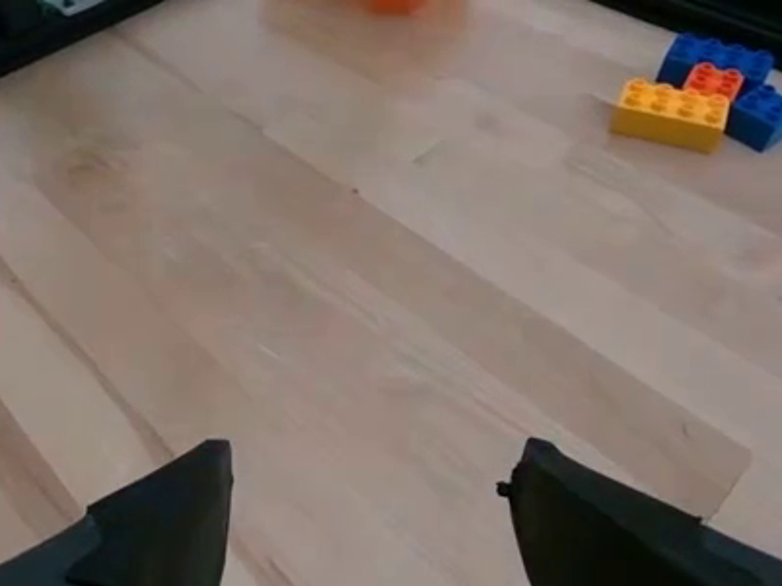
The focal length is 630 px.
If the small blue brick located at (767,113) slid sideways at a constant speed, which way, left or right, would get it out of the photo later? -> left
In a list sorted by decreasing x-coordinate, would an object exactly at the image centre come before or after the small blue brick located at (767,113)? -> after
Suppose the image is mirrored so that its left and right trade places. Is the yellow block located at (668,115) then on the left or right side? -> left
